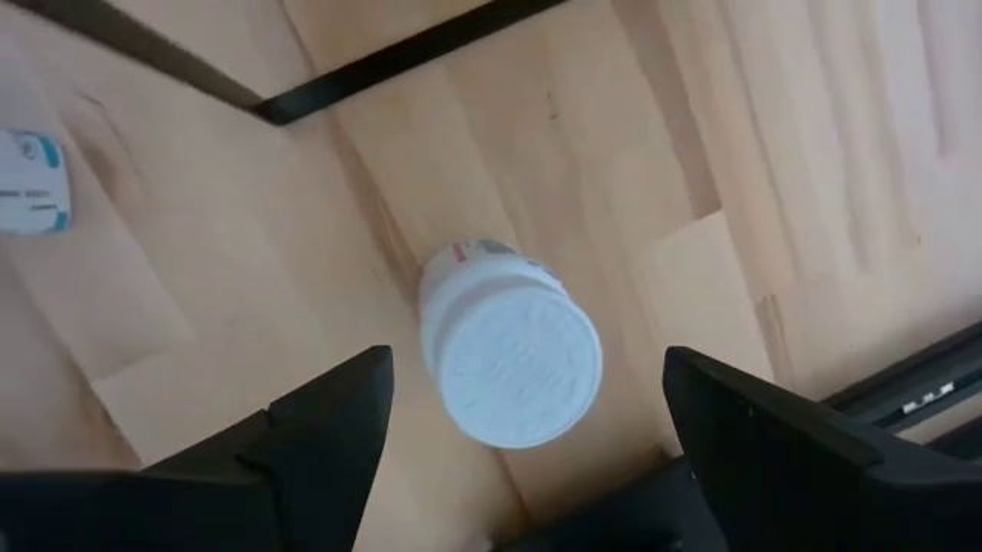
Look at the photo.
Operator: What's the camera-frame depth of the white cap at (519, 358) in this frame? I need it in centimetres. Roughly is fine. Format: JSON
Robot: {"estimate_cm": 11}
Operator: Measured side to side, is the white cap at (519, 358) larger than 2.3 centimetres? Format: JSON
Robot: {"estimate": true}
